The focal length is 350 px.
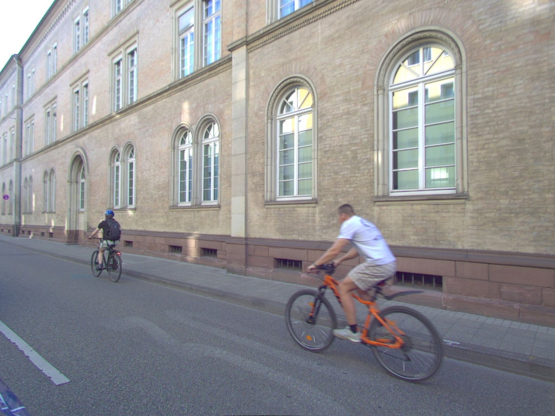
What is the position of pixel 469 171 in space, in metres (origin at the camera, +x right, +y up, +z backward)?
(3.00, 0.55, -5.53)

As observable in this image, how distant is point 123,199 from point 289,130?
29.7 ft

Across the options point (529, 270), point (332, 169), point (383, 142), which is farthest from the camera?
point (332, 169)

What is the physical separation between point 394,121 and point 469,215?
217 cm

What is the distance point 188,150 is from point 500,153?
903 centimetres

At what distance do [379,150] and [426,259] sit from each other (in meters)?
2.06

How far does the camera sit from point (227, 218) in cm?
987

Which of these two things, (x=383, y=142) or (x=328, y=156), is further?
(x=328, y=156)

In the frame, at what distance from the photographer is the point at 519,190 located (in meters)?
5.10

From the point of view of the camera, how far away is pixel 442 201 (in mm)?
5780

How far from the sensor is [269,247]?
8.19 meters

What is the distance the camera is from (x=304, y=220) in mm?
7631

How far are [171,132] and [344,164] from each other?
724 cm

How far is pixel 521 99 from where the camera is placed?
5.12 m

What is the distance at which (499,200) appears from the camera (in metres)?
5.26

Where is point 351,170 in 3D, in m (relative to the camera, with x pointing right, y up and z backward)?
(1.45, 0.71, -6.88)

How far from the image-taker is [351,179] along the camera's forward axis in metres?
6.87

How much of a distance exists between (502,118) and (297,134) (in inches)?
159

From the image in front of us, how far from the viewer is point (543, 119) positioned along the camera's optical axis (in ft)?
16.2

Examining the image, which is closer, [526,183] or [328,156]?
[526,183]

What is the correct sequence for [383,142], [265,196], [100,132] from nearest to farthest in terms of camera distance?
[383,142] < [265,196] < [100,132]

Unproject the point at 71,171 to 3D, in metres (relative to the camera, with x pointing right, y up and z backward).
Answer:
(-11.56, 1.98, -18.99)

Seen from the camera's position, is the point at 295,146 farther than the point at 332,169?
Yes
